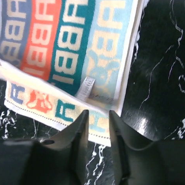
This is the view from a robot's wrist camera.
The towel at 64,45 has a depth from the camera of 25.5 cm.
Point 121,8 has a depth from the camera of 21.6 cm.
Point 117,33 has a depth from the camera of 22.2 cm.
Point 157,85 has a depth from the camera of 21.0 cm.
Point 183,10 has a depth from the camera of 18.7 cm.
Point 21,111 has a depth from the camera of 31.9 cm.
